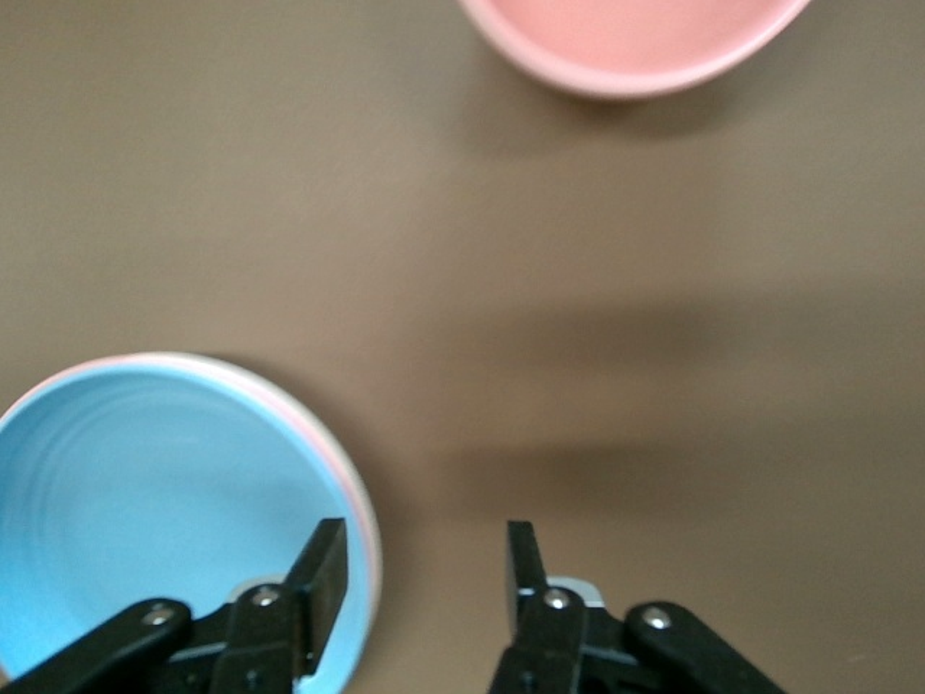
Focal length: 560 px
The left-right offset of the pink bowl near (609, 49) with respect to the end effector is 0.069 meters right.
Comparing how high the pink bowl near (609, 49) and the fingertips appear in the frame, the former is higher.
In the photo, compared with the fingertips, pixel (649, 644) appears lower.
